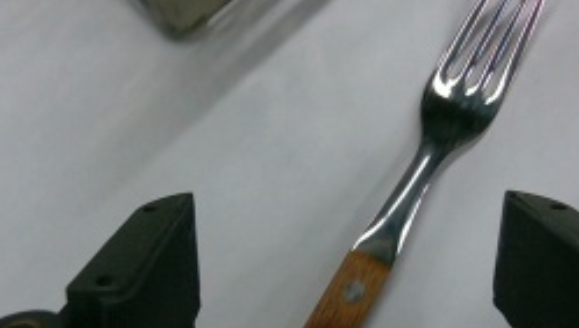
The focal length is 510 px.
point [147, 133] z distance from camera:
17.1 centimeters
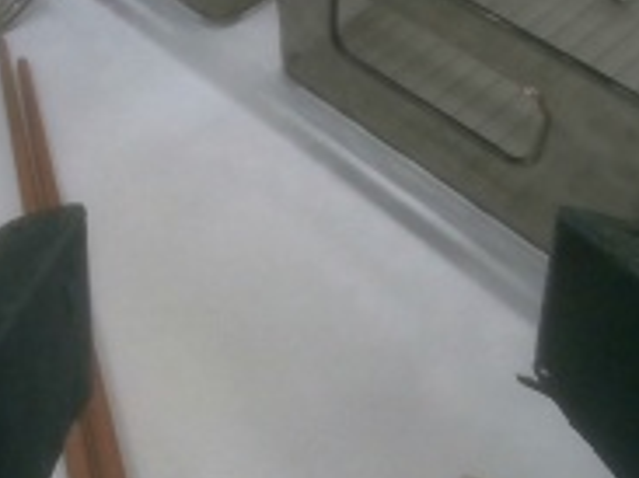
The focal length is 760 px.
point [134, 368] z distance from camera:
23.1 centimeters
